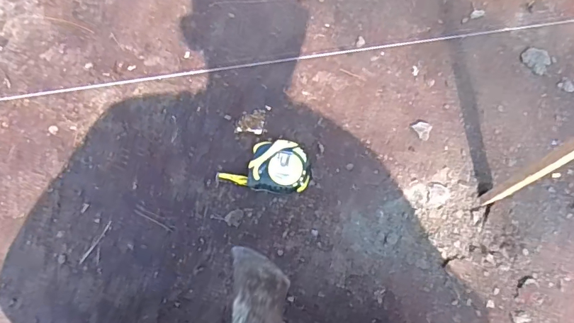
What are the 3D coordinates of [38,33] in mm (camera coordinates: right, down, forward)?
(-366, -188, 654)

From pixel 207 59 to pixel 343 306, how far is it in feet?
1.301

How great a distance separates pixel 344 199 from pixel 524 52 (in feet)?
1.204

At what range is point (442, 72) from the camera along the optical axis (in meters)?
0.667

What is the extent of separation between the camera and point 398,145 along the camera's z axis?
24.65 inches

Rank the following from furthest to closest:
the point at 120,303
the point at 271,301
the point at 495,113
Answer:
the point at 495,113 > the point at 120,303 > the point at 271,301

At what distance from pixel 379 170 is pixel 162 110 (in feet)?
1.033

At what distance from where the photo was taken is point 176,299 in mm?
558

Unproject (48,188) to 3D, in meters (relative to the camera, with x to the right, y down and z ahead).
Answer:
(-0.313, 0.036, 0.582)

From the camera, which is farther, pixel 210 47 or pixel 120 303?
pixel 210 47

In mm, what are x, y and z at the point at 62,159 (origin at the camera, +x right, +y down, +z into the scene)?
(-301, -2, 596)

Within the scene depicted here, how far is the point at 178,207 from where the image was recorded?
59.4 cm

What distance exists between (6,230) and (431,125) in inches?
22.98

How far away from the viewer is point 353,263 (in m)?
0.574

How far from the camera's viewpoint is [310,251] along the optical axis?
576 millimetres

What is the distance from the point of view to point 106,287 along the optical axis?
55.7 centimetres

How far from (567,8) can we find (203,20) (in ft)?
1.901

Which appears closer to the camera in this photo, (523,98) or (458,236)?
(458,236)

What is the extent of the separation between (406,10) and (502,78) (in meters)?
0.181

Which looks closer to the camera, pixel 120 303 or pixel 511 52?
pixel 120 303

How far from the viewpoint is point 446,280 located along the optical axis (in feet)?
1.886

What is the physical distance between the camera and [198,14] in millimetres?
679

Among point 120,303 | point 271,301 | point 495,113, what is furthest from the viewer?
point 495,113
